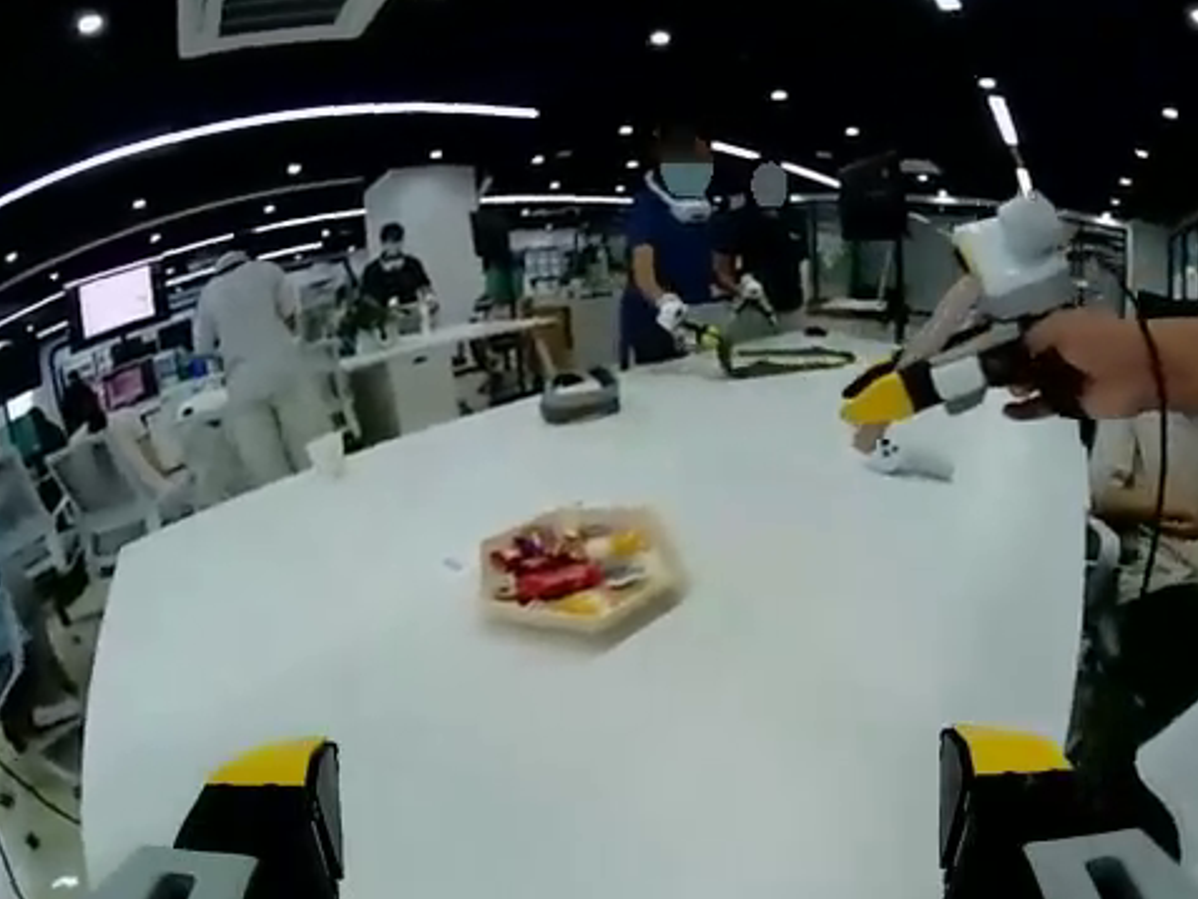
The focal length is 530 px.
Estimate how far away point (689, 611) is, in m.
0.476
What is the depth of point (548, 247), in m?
5.498
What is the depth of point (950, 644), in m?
0.387
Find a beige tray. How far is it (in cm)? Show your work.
Location: (656, 593)
Opposite edges: (480, 572), (681, 572)
Size in pixels = 681 − 480 = 201 px
Actual size ≈ 20.0 cm
Distance from the camera = focal length × actual size / size in pixels = 530 × 20.0 / 201 = 52.7 cm
